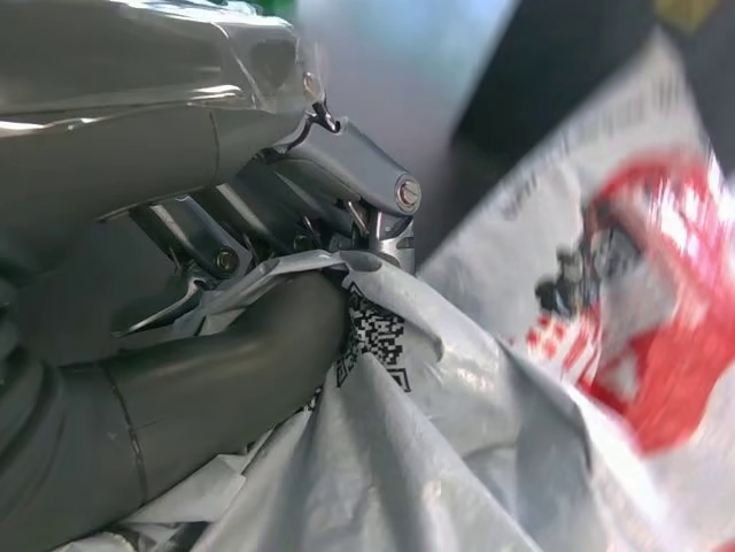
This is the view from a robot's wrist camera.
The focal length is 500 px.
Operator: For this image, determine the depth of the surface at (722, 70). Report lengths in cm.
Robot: Roughly 22.9 cm
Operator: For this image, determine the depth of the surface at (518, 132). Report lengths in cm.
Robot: Roughly 30.9 cm
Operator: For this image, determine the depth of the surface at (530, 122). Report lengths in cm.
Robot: Roughly 30.1 cm
